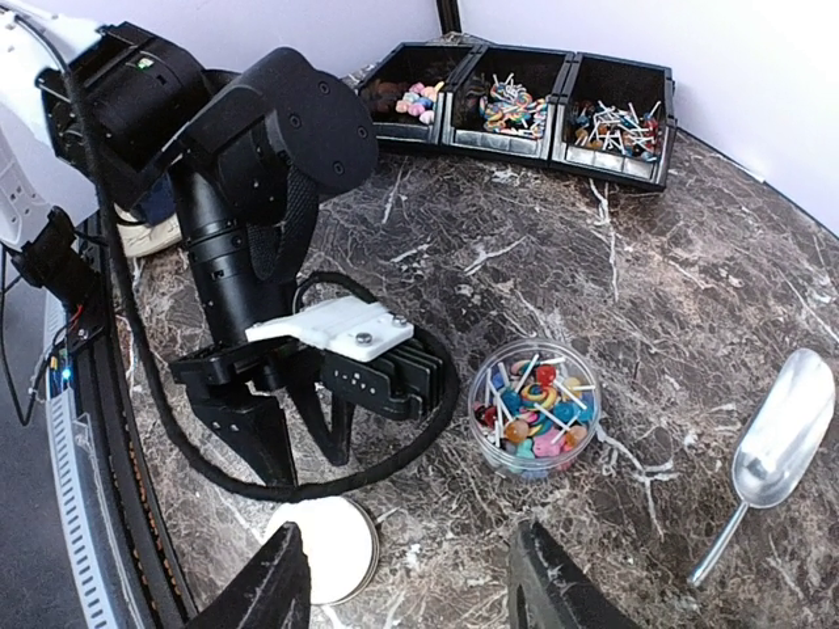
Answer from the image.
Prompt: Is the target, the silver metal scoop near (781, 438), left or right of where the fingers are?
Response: right

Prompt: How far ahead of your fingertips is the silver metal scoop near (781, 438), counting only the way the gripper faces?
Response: approx. 9.8 centimeters

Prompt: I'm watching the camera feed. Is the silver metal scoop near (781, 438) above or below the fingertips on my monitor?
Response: above

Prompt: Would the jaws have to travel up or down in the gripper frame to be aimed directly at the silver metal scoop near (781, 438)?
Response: down

